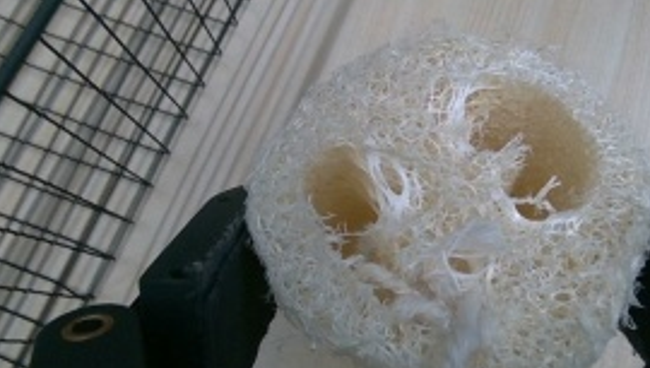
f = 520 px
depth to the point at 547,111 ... 2.6in.
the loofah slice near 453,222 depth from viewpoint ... 2.5in.
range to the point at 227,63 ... 7.7in.
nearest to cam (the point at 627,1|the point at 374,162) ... The point at 374,162.
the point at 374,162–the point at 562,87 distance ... 1.1in.
